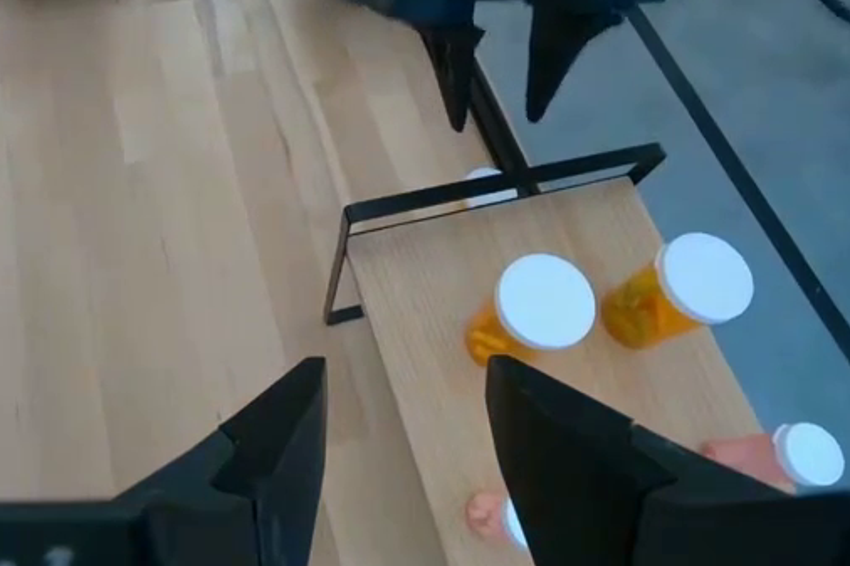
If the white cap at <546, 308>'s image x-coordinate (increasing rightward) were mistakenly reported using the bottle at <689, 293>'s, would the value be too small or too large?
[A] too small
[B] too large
B
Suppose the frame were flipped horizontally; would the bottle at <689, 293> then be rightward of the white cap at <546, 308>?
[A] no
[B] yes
A
